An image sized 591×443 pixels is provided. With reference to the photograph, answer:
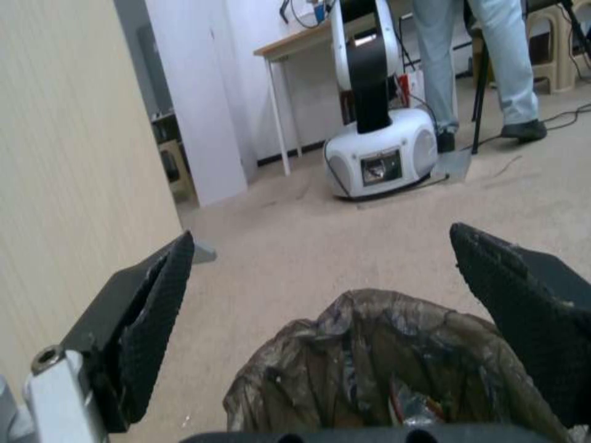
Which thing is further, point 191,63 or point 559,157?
point 191,63

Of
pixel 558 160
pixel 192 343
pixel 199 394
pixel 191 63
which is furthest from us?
pixel 191 63

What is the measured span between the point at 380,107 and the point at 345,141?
0.634 ft

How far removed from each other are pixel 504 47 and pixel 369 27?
60.1 cm

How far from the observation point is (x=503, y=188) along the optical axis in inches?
42.96

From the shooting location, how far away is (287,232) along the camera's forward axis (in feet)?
4.45

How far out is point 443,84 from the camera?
1614 mm

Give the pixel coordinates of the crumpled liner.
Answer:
[370,344]

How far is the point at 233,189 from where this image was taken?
231.0 cm

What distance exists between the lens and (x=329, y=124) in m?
2.53

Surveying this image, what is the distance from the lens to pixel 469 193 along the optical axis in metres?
1.14

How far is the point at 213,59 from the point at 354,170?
127.5cm

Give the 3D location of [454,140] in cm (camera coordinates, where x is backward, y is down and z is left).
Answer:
(-160.4, -33.3, -85.4)

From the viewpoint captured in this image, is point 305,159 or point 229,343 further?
point 305,159

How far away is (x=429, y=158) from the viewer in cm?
134.7

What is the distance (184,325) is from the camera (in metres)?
1.01

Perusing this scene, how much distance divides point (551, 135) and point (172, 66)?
2.22 metres

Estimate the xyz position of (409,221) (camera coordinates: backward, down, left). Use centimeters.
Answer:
(-111.0, -0.5, -42.3)
